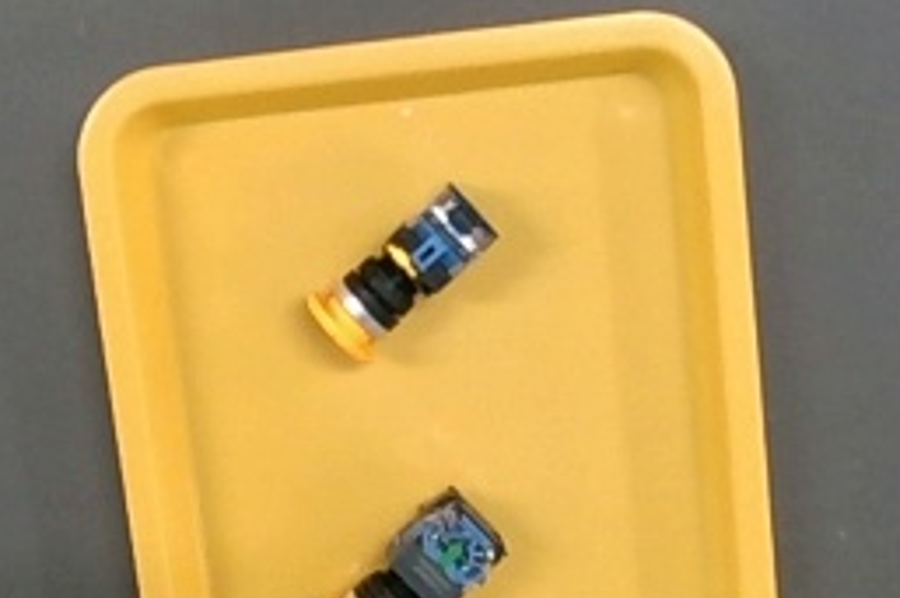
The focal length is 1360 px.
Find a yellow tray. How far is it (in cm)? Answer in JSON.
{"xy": [579, 386], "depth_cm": 58.3}
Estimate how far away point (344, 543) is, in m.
0.60
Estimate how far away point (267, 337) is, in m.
0.58
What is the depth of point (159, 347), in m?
0.58
